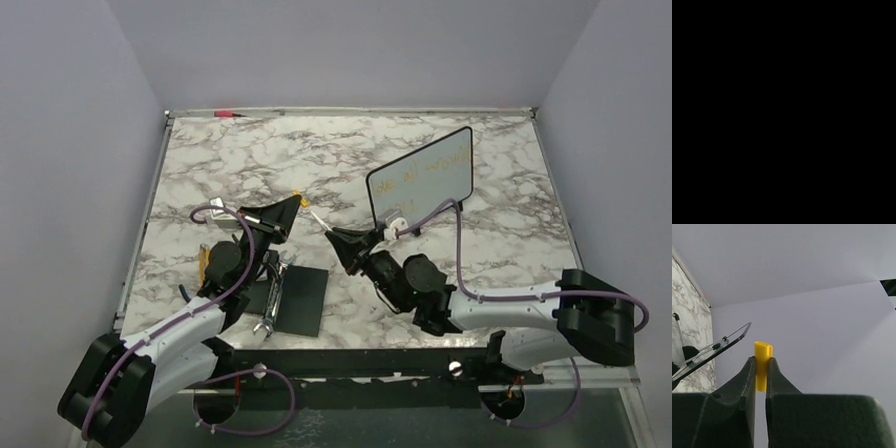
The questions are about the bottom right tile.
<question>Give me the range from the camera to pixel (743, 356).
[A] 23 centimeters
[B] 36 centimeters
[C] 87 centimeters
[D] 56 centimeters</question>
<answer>[C]</answer>
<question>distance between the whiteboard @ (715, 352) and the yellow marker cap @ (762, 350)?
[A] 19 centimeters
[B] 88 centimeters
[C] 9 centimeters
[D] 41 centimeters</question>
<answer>[A]</answer>
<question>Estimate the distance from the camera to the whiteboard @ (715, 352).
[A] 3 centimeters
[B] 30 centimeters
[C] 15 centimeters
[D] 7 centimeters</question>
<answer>[B]</answer>
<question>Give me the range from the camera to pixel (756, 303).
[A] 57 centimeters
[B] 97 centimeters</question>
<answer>[B]</answer>
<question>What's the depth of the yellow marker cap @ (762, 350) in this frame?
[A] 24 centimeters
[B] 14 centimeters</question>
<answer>[B]</answer>
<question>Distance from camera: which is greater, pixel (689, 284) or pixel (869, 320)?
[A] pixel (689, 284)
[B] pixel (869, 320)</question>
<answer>[B]</answer>
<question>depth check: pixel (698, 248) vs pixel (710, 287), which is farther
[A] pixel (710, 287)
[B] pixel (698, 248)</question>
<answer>[A]</answer>
